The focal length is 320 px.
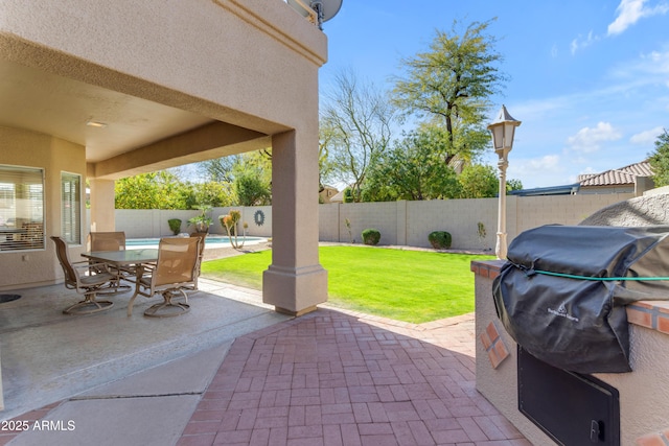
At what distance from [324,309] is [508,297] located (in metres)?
3.69

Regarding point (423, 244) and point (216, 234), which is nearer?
point (423, 244)

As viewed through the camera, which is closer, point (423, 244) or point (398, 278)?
point (398, 278)

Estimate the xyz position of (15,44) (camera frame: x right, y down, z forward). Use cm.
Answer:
(-223, -125, 226)

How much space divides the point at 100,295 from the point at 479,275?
6.79 meters

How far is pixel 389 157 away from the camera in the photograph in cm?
1677

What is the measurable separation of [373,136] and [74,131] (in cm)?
1947

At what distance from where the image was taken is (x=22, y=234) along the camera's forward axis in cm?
669

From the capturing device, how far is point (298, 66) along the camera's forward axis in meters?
4.73

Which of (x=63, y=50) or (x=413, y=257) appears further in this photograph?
(x=413, y=257)

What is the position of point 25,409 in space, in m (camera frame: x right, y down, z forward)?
(-2.47, 1.50, 2.58)

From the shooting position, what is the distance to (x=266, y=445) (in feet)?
7.06

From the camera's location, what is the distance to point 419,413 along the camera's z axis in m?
2.51

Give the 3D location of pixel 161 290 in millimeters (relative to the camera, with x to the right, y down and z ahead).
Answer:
(-2615, 1027, 4883)

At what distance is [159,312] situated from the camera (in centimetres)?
517

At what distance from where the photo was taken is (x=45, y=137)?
6859 millimetres

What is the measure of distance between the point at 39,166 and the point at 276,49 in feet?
19.9

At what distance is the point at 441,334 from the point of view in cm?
414

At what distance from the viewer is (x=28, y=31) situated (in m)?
2.24

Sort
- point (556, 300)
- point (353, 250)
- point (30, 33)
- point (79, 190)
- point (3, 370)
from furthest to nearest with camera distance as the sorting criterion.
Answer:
1. point (353, 250)
2. point (79, 190)
3. point (3, 370)
4. point (30, 33)
5. point (556, 300)

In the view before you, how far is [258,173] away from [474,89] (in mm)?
18677

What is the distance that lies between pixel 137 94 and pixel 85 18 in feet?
2.54

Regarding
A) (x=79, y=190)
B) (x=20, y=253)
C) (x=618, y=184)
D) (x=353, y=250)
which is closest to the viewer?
(x=20, y=253)
